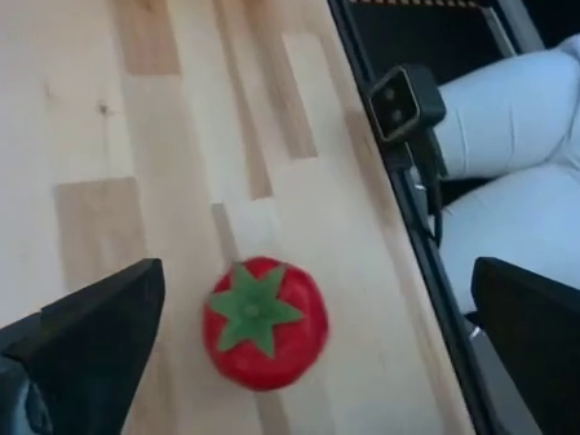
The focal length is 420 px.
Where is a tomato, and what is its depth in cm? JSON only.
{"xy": [264, 316], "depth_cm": 19.9}
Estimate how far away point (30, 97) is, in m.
0.257
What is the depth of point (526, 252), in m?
0.579
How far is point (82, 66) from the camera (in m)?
0.275
